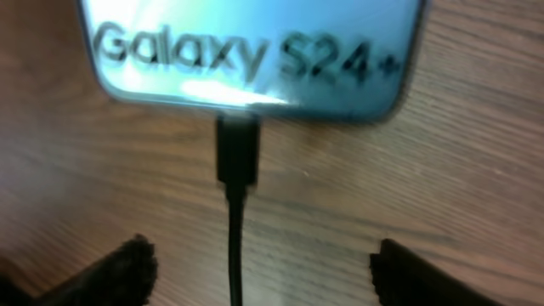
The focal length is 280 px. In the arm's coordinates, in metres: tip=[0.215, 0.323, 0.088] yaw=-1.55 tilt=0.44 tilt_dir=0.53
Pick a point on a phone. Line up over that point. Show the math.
Phone: pixel (307, 59)
Where the gripper would land: (301, 196)
Error right in the image: about 0.015 m
Error up in the image: about 0.056 m
Image right, in the arm's axes = (cos(yaw), sin(yaw)) = (cos(-1.55), sin(-1.55)) = (0.021, -1.000)
Image up, in the arm's axes = (-sin(yaw), cos(yaw)) = (1.000, 0.021)
Move = error right * image right + error up * image up = 0.015 * (0.021, -1.000) + 0.056 * (1.000, 0.021) = (0.056, -0.014) m
New position = tip + move = (0.215, 0.323) + (0.056, -0.014) = (0.271, 0.309) m
Distance to move = sqrt(0.056^2 + (-0.014)^2) = 0.058 m
Lined up before the move (within 0.02 m)? 0.058 >= 0.02, so no
